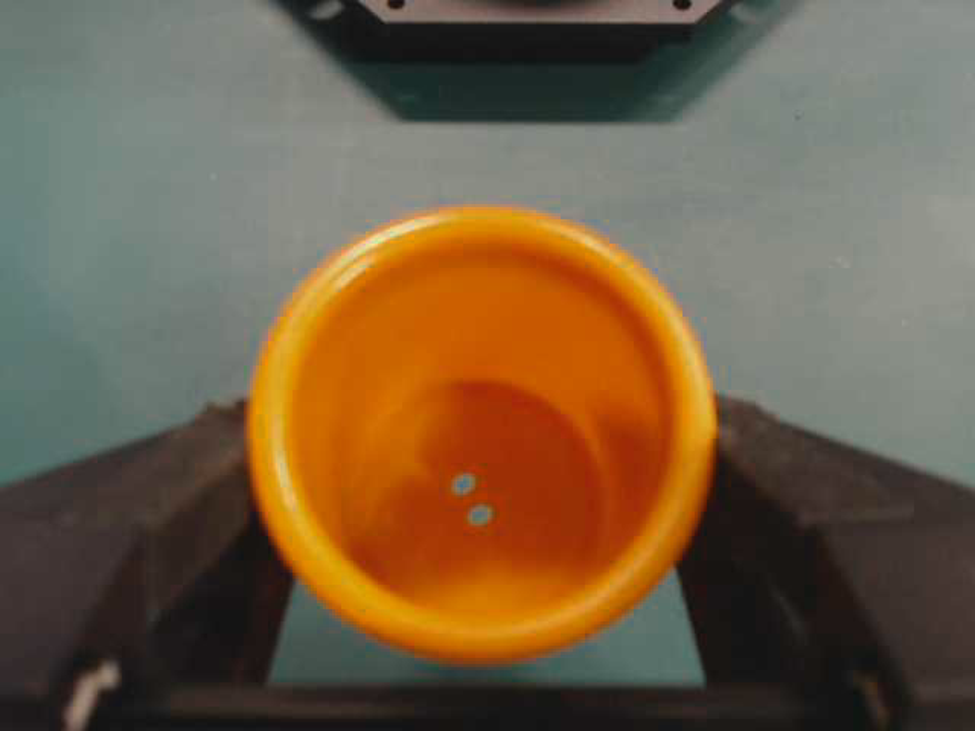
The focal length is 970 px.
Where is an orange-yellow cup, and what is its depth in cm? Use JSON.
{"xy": [483, 434], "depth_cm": 15.6}
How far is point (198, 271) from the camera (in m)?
0.232
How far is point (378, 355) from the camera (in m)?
0.140
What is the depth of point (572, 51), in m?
0.250
